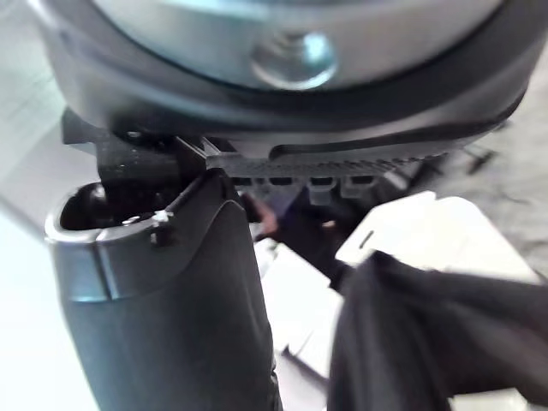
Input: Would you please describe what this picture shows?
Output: A close-up, tilted view shows black and silver gripper hardware in front of blurry white pieces and dark, cloth-like material on a pale surface.
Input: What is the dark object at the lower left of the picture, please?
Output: A black gripper finger or jaw
Input: Which of point 199,311 or the black cloth near 428,334 is the shorter distance from the camera?
Output: point 199,311
Input: I'm wondering how far point 364,288 is from point 523,160. Give it in centimeters.
Output: 122.6 centimetres
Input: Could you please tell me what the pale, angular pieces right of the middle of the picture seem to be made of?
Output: Possibly paper, card or plastic
Input: distance camera point 523,160
Give it in centimeters.
Output: 98.6 centimetres
